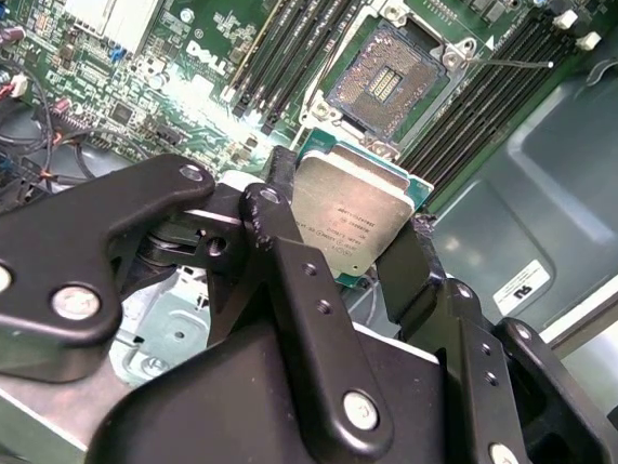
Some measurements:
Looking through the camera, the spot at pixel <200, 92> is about 276 mm away.
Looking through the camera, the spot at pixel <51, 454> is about 59 mm away.
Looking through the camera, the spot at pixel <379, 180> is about 145 mm away.
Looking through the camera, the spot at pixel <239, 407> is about 62 mm away.
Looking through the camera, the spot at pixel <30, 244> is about 67 mm away.
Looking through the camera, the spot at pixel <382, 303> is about 324 mm away.
